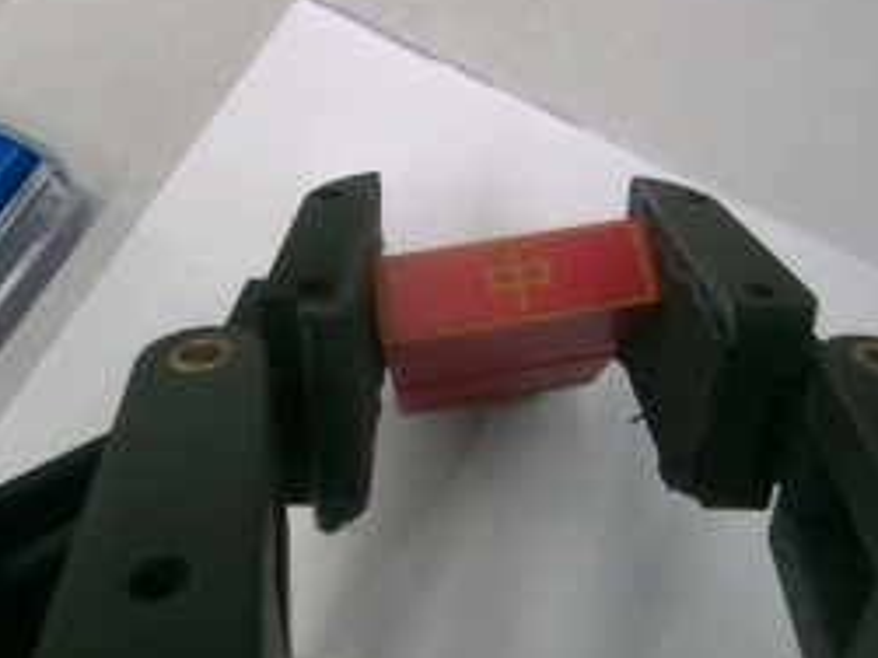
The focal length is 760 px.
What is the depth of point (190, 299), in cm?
13.4
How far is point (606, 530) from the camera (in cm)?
12.7
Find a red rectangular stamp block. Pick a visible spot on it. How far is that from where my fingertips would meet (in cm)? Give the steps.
Where the fingertips would meet: pixel (485, 278), depth ≈ 10.8 cm
Red rectangular stamp block: pixel (515, 313), depth ≈ 7.8 cm
Forward = object depth − fingertip depth = 7.8 − 10.8 = -3.0 cm
Right of the fingertips ≈ 0.2 cm
Down from the fingertips ≈ 0.5 cm
Straight-line distance = √(forward² + right² + down²) = √((-3.0)² + 0.2² + 0.5²) = 3.0 cm
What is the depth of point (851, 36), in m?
0.163
